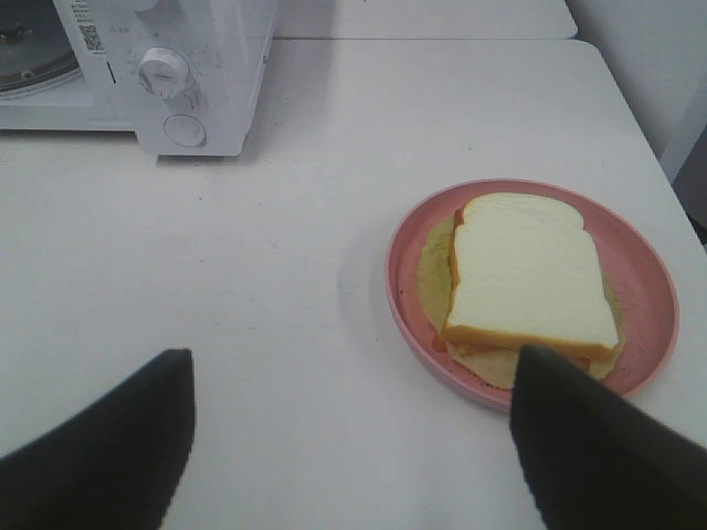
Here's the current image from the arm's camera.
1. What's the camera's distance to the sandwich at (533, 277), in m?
0.379 m
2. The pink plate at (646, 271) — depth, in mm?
417 mm
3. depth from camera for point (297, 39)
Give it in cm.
69.7 cm
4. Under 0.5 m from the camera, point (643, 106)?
no
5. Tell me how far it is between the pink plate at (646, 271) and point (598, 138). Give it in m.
0.194 m
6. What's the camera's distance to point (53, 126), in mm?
505 mm
